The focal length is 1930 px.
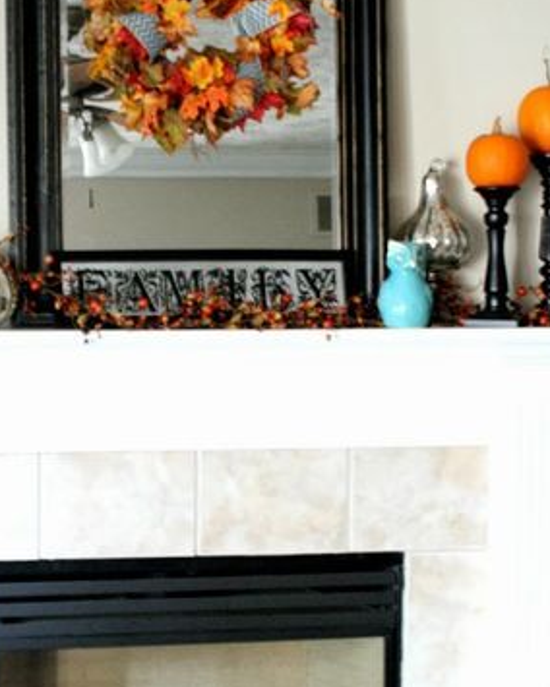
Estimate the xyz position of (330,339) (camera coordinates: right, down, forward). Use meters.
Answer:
(0.11, -0.01, 3.86)

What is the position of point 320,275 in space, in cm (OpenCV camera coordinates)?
(9, -14, 396)

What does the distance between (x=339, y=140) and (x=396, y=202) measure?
7.1 inches

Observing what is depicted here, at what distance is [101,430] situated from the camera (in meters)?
3.89

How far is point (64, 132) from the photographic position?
3854mm

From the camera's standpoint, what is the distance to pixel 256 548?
3.99 metres

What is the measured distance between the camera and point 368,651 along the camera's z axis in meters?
4.11

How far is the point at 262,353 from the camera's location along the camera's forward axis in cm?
389

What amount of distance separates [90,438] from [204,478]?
0.25m

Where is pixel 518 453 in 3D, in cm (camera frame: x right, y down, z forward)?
(51, 23, 405)

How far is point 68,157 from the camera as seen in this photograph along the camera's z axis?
3.86m

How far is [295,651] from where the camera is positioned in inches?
163

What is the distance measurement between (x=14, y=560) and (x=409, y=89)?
1273 millimetres

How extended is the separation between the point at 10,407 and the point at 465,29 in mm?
1240

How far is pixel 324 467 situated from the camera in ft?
13.2

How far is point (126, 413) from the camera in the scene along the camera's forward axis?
390 centimetres

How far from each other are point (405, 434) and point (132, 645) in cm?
72

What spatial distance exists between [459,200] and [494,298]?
226 millimetres
